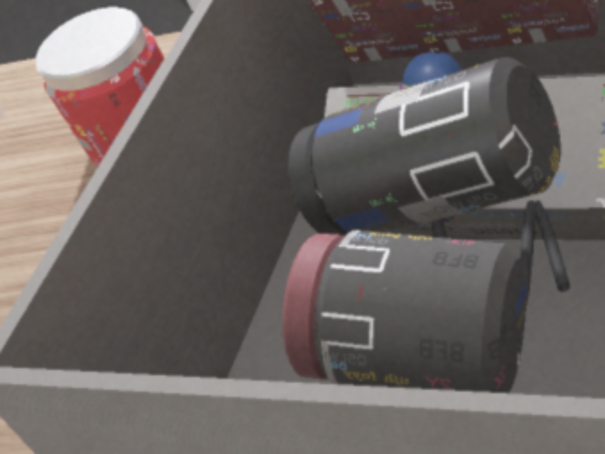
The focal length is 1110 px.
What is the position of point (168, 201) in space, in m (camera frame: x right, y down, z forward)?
(-0.073, -0.014, 0.630)

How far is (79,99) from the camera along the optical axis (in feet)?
2.693

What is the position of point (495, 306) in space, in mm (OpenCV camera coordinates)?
(80, 33, 458)

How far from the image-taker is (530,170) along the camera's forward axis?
0.515 m

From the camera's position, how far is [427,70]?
69.1 centimetres

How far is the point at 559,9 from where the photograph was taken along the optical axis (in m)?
0.636

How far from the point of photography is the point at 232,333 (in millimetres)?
692

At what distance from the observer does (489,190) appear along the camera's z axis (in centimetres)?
52.5

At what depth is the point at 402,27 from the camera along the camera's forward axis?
2.249 ft

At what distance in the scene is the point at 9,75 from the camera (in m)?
1.034

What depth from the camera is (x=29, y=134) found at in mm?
955
